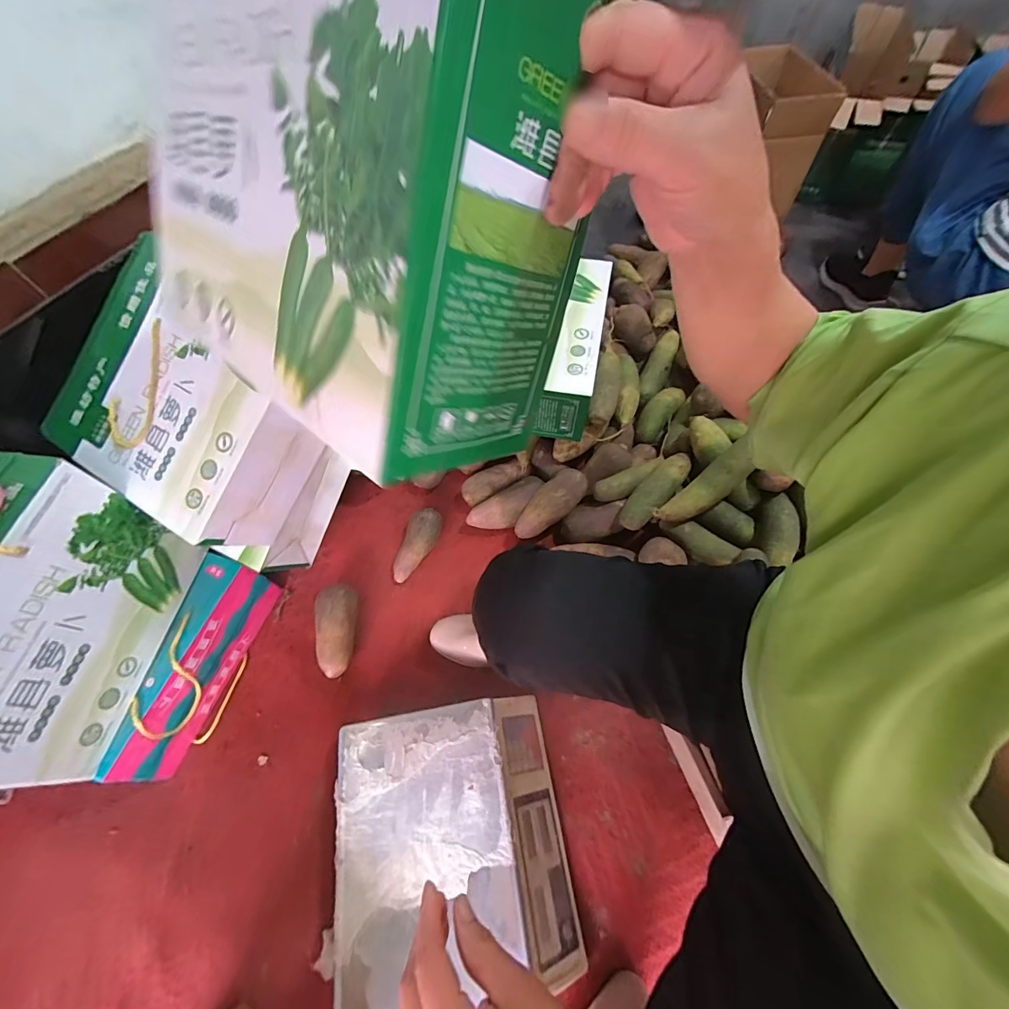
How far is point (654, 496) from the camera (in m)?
0.764
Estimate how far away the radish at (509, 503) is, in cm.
86.5
